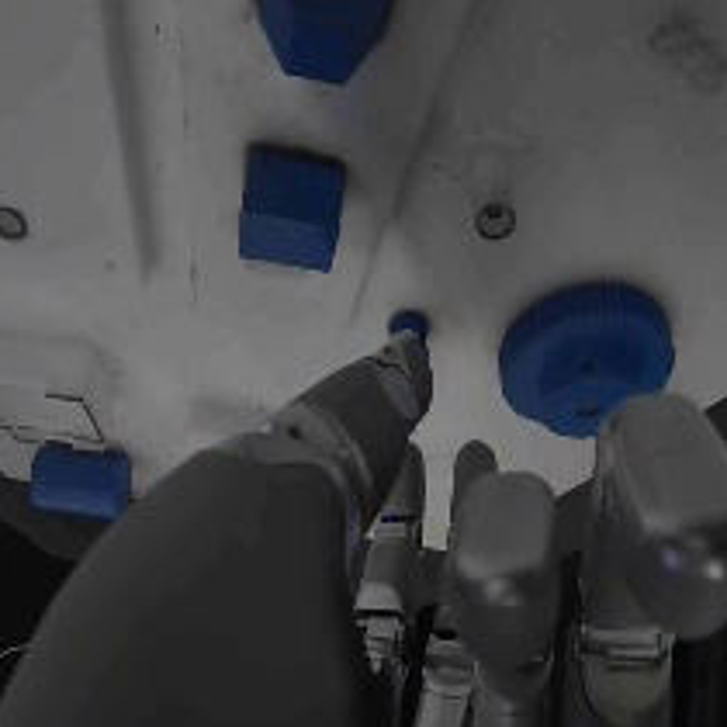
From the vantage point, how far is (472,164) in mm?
113

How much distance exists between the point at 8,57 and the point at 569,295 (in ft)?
0.50

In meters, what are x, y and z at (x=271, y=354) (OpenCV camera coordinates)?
(-0.034, -0.003, 0.179)

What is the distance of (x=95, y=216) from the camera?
0.12 meters

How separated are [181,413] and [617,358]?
0.19 meters

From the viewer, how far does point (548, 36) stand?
0.09 meters

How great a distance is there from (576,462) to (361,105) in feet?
0.61

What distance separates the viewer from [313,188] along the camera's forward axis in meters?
0.10

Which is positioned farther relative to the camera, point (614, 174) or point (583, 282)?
point (583, 282)

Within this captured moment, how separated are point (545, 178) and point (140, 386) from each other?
17.6cm

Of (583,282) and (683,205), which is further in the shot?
(583,282)

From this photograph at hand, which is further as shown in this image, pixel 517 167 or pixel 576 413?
pixel 576 413

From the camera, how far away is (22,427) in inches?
7.95

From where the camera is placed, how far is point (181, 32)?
0.273 ft

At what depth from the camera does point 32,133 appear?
3.75 inches

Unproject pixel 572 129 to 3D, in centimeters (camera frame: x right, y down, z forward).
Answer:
(4.8, -4.5, 10.3)

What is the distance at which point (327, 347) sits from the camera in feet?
0.56
